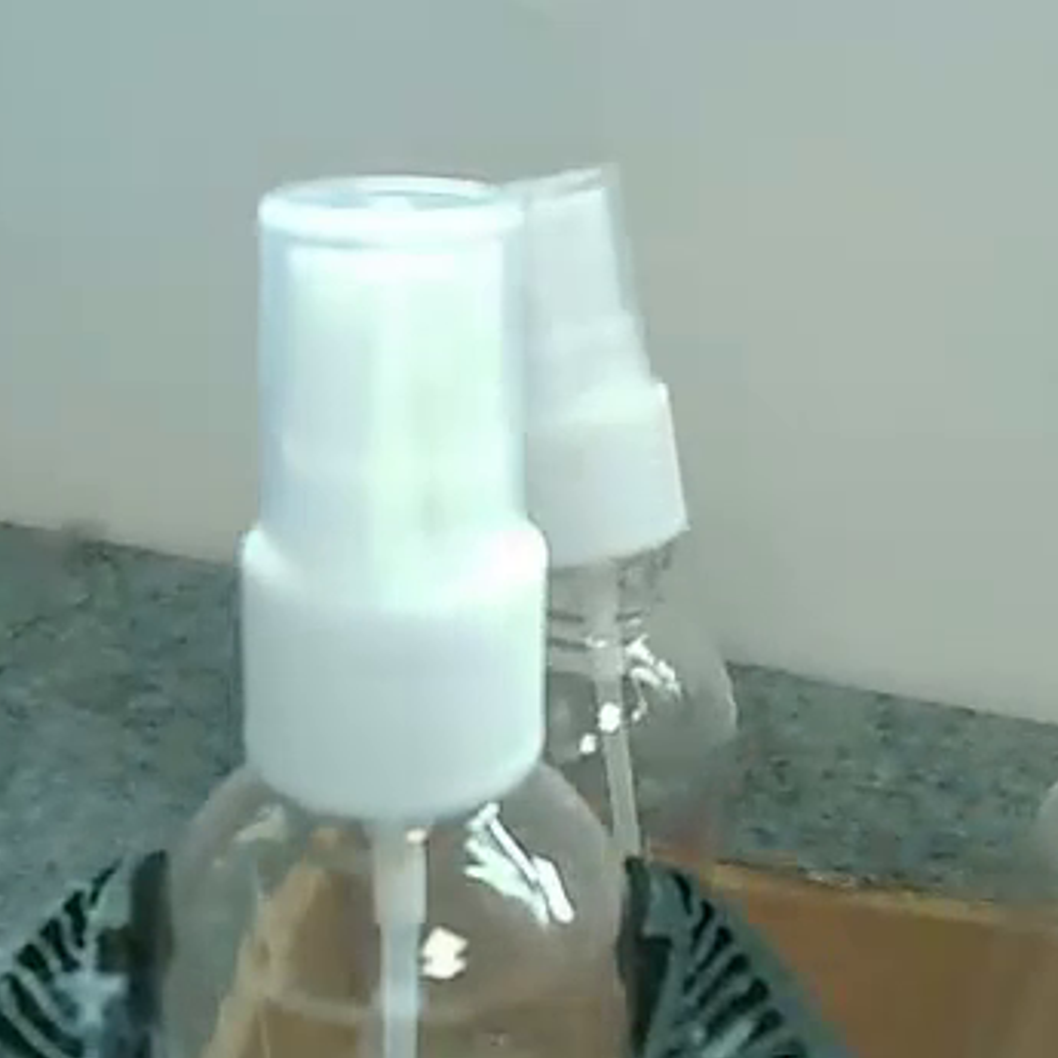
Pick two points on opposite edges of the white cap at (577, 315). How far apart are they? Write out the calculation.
True span ~ 4.2 cm
Edges: (556, 177), (614, 556)
Span in the image = sqrt((614 - 556)**2 + (556 - 177)**2) = 383 px
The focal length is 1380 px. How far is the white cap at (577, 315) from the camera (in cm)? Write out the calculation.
Depth = focal length * true span / span in the image = 1380 * 4.2 / 383 = 15.1 cm
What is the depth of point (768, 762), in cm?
30.6
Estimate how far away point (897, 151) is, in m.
0.282
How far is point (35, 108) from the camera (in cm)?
33.5
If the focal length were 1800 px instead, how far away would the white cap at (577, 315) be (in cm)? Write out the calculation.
Depth = focal length * true span / span in the image = 1800 * 4.2 / 383 = 19.7 cm
